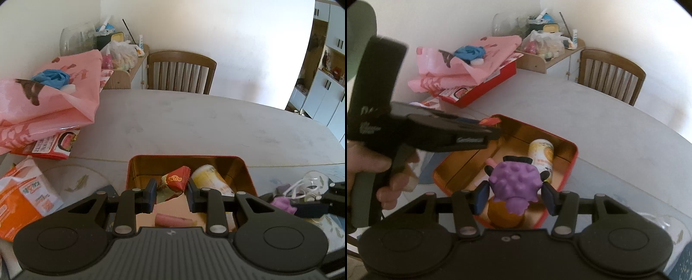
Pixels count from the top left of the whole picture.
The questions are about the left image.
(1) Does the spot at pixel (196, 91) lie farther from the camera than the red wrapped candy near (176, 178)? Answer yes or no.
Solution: yes
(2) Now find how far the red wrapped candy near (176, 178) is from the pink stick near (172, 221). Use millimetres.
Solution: It comes to 103mm.
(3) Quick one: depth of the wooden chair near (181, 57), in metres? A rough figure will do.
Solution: It's about 0.94m away.
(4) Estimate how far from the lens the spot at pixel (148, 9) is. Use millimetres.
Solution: 751mm from the camera.
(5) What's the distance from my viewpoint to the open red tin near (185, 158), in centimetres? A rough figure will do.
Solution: Roughly 25cm from the viewpoint.
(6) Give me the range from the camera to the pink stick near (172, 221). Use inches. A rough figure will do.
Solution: The pink stick near (172, 221) sits about 8in away.
